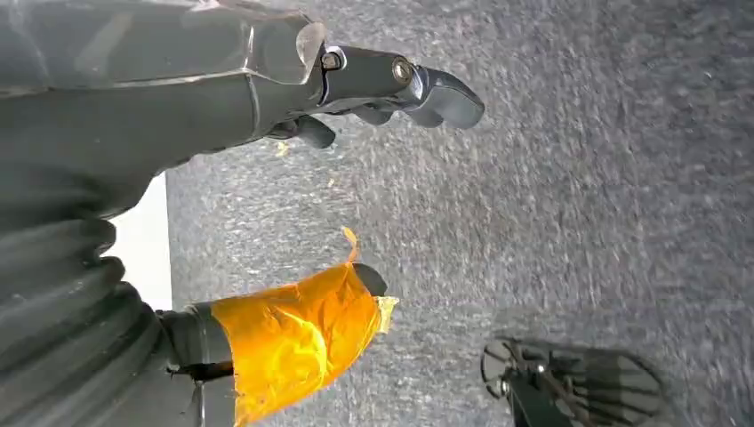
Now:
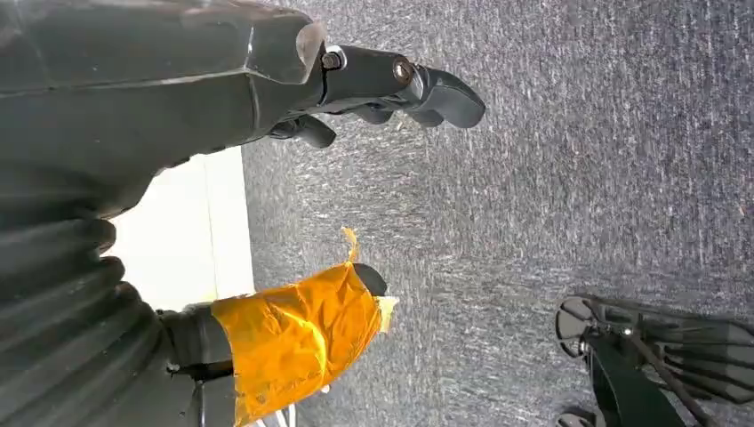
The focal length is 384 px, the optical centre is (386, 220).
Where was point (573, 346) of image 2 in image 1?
[496, 388]
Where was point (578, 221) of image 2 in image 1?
[494, 270]
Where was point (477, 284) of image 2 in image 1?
[408, 333]
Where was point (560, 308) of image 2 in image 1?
[484, 351]
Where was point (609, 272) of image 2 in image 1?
[523, 315]
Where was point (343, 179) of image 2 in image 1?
[275, 234]
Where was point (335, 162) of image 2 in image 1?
[267, 217]
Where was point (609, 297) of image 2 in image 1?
[524, 338]
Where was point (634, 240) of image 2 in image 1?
[540, 285]
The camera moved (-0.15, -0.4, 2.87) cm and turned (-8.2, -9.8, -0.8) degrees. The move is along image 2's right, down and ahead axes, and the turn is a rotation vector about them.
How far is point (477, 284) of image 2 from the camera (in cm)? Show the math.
In image 1: (408, 333)
Lens distortion: small
With the camera's turn undone = (408, 333) rotated by (8.2, 9.8, 0.8) degrees = (472, 278)
Parallax in y = 278 - 284 = -6 px, too small to triangulate
Estimated depth ≈ 63.3 cm
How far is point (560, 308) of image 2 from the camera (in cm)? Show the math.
In image 1: (484, 351)
Lens distortion: small
With the camera's turn undone = (484, 351) rotated by (8.2, 9.8, 0.8) degrees = (551, 300)
Parallax in x = 551 - 560 = -9 px, too small to triangulate
Estimated depth ≈ 53.0 cm
